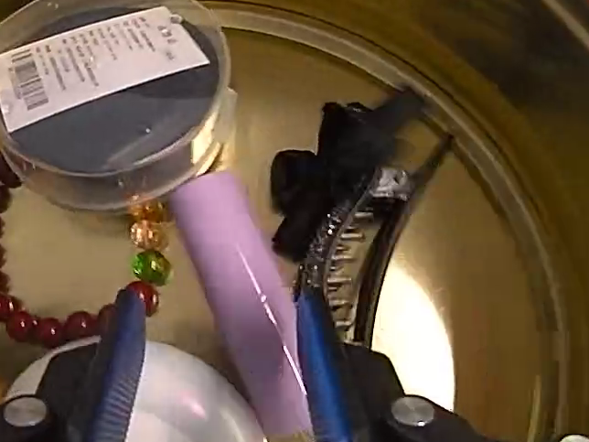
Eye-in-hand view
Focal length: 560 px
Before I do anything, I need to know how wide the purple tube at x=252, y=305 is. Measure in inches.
0.9 inches.

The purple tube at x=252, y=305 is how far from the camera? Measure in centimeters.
14.3 centimeters.

